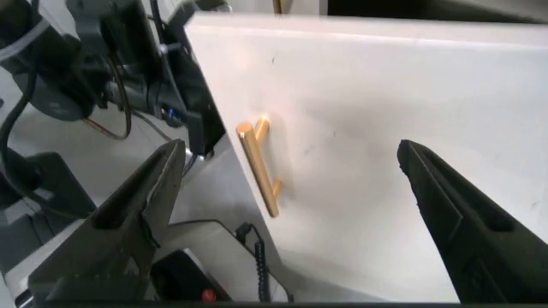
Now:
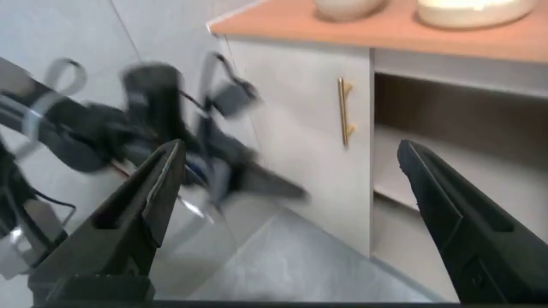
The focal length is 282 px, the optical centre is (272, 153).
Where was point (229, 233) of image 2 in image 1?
hidden
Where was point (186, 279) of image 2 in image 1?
hidden
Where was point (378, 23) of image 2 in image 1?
out of view
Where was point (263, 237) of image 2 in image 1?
[214, 170]
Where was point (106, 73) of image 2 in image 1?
out of view
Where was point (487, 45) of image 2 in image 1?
out of view
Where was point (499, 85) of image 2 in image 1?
out of view
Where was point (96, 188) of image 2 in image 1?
out of view
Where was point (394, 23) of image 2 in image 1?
out of view
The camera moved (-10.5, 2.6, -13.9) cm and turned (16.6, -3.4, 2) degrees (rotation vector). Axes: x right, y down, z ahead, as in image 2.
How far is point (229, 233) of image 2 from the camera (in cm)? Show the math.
In image 1: hidden, so can't triangulate
Estimated depth: about 101.2 cm
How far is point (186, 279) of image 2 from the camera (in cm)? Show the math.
In image 1: hidden, so can't triangulate
Estimated depth: about 95.1 cm
